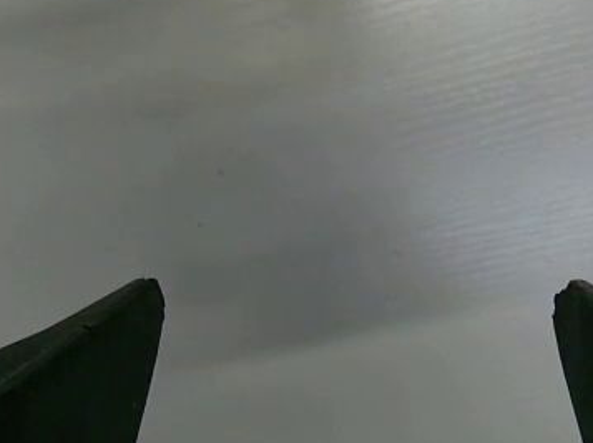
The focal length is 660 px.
Tell me the distance from the camera to point (289, 387). -> Approx. 28.5 cm.
Could you check which is nearer to the camera, point (175, 312) or point (110, 14)? -> Point (110, 14).
Give the depth of point (319, 189) relative to the camera. -> Approx. 25.5 cm.
What's the distance to point (382, 183) from the camera position? -> Approx. 25.4 cm.
Estimate how far from the lens point (123, 352) is. -> Approx. 12.8 cm.
Along the viewing direction, how far away is point (519, 384)? -> Approx. 28.2 cm.
